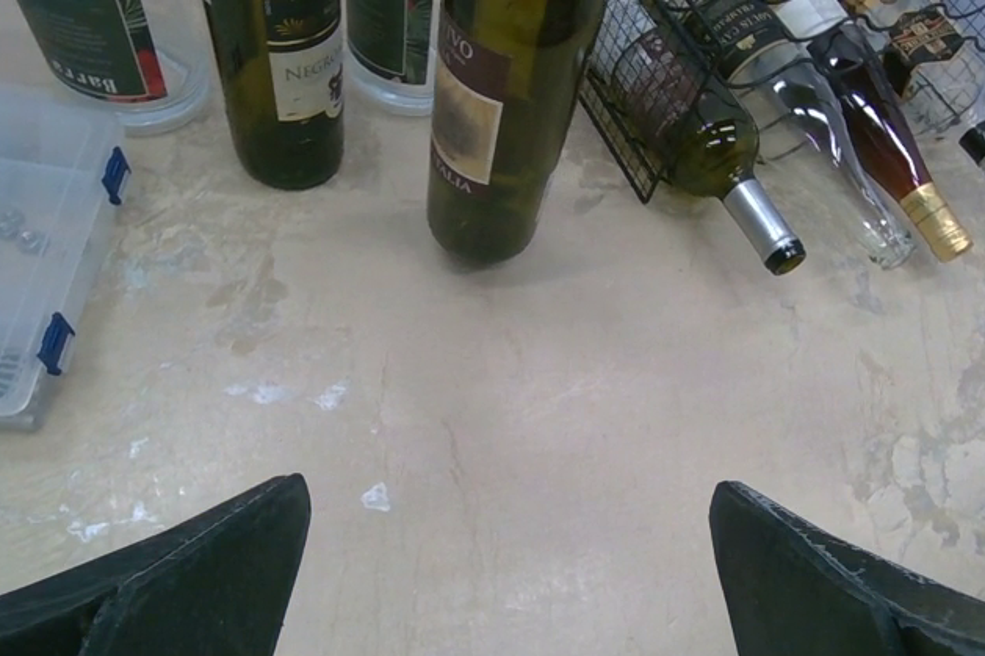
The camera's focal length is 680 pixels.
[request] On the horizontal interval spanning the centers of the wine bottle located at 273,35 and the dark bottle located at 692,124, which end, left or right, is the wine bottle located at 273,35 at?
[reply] Left
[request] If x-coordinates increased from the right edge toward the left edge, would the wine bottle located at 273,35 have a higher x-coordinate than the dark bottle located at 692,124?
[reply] Yes
